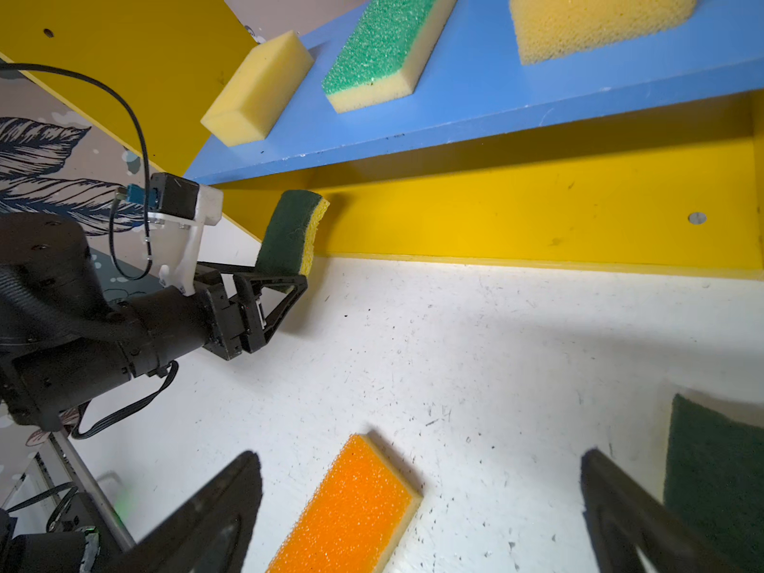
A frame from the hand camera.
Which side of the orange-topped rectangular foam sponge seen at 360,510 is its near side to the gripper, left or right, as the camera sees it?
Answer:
right
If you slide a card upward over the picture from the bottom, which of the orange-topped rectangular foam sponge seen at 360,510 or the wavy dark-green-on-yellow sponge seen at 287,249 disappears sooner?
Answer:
the orange-topped rectangular foam sponge
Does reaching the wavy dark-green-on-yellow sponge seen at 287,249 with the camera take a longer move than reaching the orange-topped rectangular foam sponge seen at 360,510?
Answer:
yes
